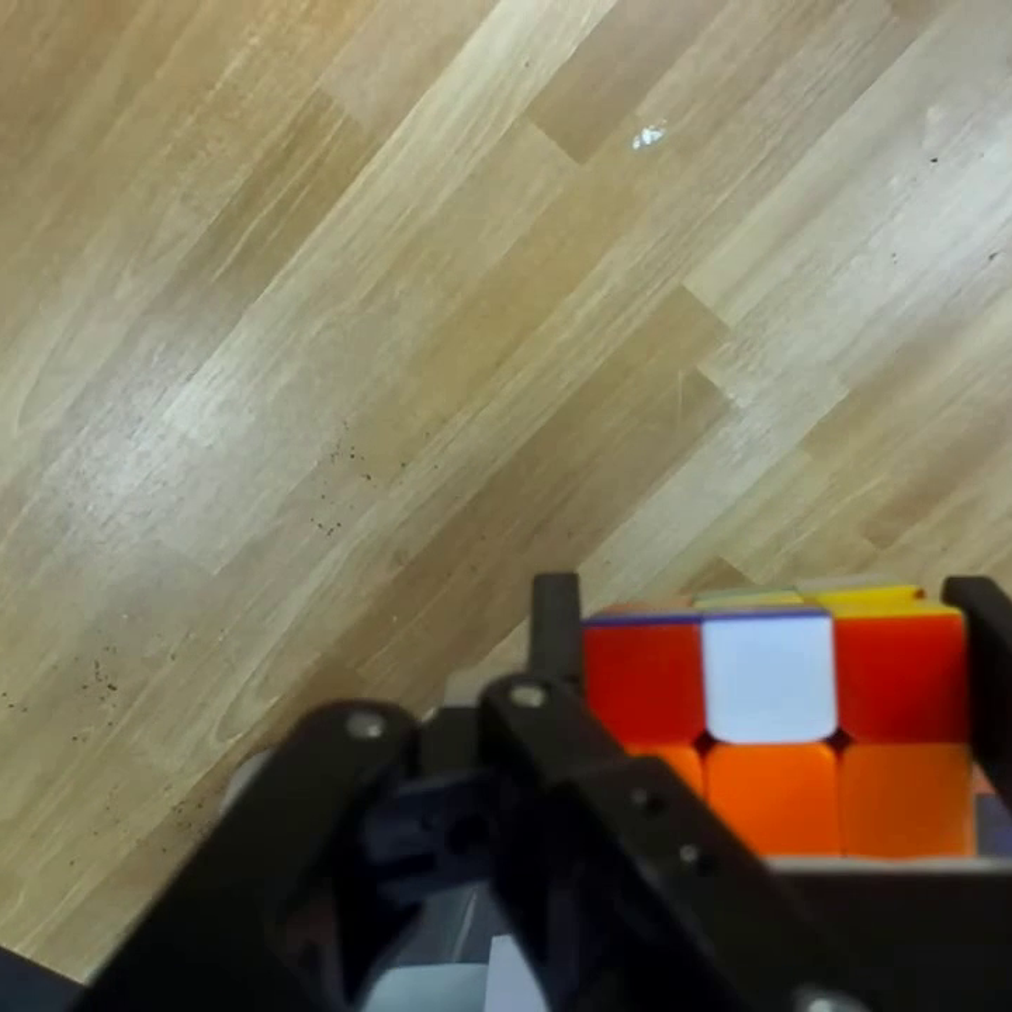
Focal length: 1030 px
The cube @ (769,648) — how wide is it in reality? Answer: ~19 mm
